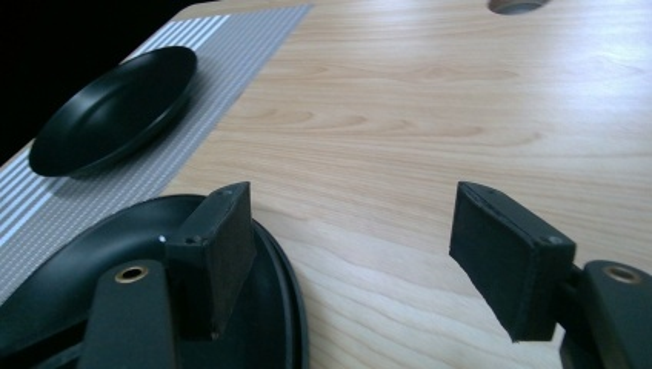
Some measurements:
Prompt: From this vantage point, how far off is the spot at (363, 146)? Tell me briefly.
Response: Roughly 10 inches from the viewpoint.

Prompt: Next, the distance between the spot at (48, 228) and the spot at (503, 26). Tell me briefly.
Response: Roughly 17 inches.

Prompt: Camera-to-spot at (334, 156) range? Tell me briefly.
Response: 10 inches, roughly.

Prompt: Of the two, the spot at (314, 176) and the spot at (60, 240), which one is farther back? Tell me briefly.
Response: The farther one is the spot at (60, 240).

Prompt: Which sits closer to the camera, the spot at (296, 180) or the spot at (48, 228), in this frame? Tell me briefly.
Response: Pretty sure it's the spot at (296, 180).

